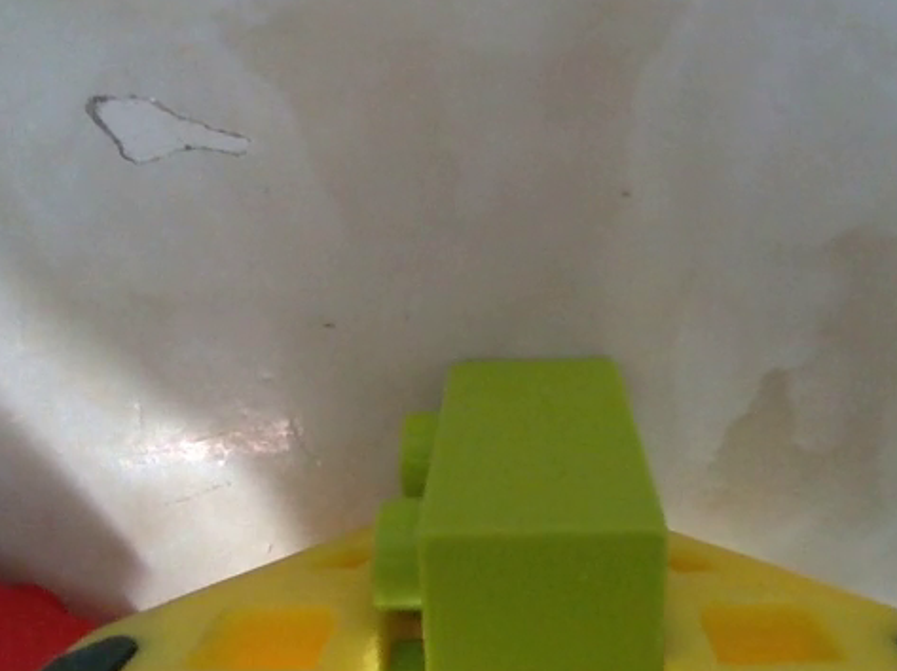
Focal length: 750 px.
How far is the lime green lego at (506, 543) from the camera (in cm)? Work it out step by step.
True span ≈ 1.9 cm
Endpoints: (416, 543), (666, 543)
Span in the image = 666 - 416 = 250 px
Depth = focal length · true span / span in the image = 750 · 1.9 / 250 = 5.7 cm
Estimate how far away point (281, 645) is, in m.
0.071
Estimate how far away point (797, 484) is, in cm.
9.0
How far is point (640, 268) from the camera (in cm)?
8.2
